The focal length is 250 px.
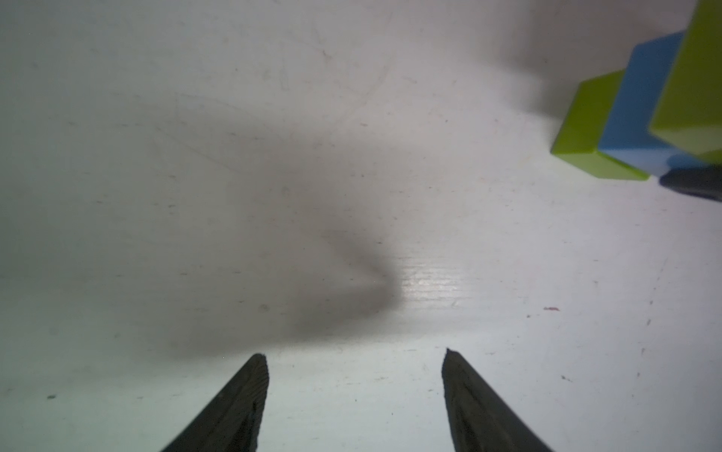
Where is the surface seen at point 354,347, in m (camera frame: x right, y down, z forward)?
(-0.002, 0.056, 0.121)

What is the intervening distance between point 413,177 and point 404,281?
0.045 meters

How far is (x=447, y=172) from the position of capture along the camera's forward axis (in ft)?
0.352

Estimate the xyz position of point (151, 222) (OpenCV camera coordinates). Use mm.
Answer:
(-78, 0, 95)

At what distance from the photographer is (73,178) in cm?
8.9

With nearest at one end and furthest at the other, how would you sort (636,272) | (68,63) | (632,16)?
(68,63) < (632,16) < (636,272)

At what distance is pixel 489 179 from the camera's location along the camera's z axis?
11.1cm

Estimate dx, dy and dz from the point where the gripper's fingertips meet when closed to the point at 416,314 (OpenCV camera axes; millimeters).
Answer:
(28, -9, 27)

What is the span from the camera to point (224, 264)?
0.338 feet

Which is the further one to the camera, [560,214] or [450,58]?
[560,214]

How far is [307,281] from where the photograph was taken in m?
0.110

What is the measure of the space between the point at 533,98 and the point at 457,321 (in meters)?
0.100

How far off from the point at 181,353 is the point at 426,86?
0.477ft

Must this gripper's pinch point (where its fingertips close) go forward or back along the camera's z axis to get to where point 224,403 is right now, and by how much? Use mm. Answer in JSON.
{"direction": "back", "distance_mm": 26}

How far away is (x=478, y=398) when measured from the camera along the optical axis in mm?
70

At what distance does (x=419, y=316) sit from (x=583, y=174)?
9.9cm

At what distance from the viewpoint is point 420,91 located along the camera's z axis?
9.9 centimetres

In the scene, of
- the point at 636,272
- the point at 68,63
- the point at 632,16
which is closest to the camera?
the point at 68,63

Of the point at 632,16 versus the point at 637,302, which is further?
the point at 637,302

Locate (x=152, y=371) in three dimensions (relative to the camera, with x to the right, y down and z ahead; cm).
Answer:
(-8.8, 5.9, 10.8)

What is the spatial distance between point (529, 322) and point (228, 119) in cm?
16.5

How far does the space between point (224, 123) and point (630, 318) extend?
223 mm

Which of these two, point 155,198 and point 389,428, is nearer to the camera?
point 155,198

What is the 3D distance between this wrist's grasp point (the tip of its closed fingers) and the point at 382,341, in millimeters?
30

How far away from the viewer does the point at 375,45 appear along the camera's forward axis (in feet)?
0.308

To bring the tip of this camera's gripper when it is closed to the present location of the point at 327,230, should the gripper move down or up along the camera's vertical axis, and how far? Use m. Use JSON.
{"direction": "up", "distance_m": 0.048}

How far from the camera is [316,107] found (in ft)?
0.313
